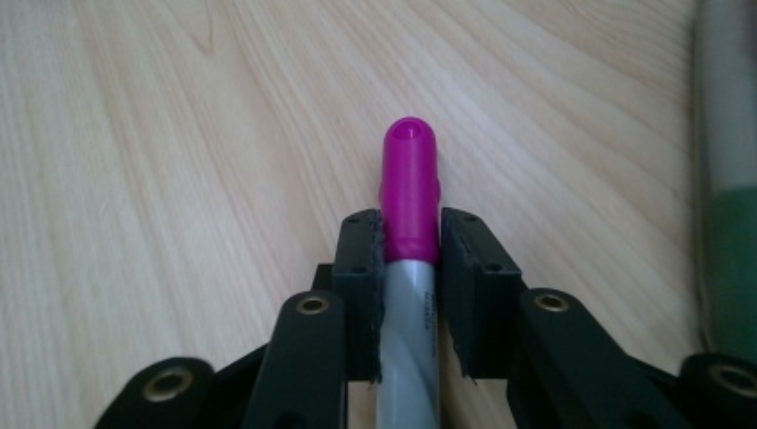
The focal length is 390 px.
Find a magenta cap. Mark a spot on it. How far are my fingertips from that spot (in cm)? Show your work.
Where the fingertips would meet: at (408, 237), depth ~ 11.2 cm
Magenta cap: at (407, 179), depth ~ 9.5 cm
Forward = object depth - fingertip depth = 9.5 - 11.2 = -1.7 cm
Right of the fingertips ~ -0.1 cm
Down from the fingertips ~ -1.5 cm
Distance = sqrt(forward**2 + right**2 + down**2) = sqrt((-1.7)**2 + (-0.1)**2 + (-1.5)**2) = 2.3 cm
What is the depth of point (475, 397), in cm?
9.6
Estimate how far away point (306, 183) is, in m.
0.125
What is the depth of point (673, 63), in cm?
14.3
